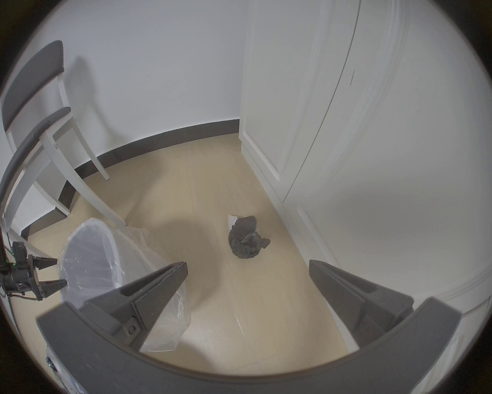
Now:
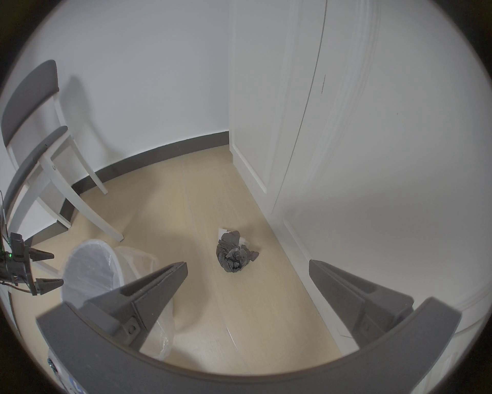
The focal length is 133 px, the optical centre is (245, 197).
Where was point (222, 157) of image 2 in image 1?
[230, 145]
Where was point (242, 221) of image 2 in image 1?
[251, 209]
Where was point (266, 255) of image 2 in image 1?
[275, 243]
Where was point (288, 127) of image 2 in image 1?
[311, 114]
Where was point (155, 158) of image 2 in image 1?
[160, 144]
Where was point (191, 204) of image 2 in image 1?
[198, 191]
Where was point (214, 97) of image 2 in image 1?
[225, 83]
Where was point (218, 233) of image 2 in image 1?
[228, 219]
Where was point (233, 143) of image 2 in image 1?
[243, 131]
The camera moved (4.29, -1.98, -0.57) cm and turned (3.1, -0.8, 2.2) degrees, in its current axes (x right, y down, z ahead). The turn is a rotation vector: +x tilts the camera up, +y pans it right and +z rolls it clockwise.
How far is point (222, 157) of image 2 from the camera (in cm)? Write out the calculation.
Same point in image 1: (230, 145)
Lens distortion: small
Corrected for the turn = (230, 145) rotated by (-3.1, 0.8, -2.2) degrees = (230, 154)
Shift in x = 230 − 222 = 8 px, too small to triangulate
Depth ≈ 74.5 cm
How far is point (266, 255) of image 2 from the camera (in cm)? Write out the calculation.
Same point in image 1: (275, 243)
Lens distortion: small
Corrected for the turn = (275, 243) rotated by (-3.1, 0.8, -2.2) degrees = (280, 250)
Shift in x = 280 − 266 = 14 px
Pixels from centre = 280 − 245 = 35 px
Depth = (focal length × move right − pixels from centre × move ahead) ÷ shift = (133 × 4.29 − 35 × (-0.57)) ÷ 14 = (570.57 − (-19.95)) ÷ 14 = 590.52 ÷ 14 = 42.2 cm
